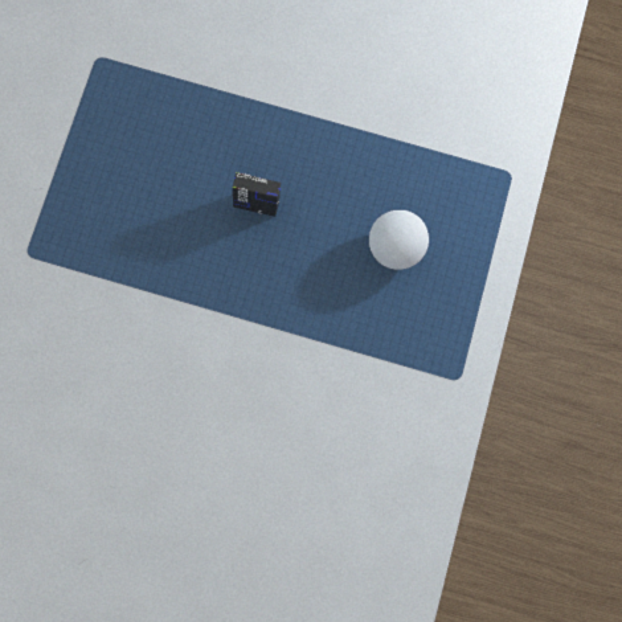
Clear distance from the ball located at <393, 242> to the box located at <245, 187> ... 9.3 cm
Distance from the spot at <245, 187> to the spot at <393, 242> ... 14.8 cm
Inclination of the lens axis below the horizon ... 77°
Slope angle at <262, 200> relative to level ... 89°
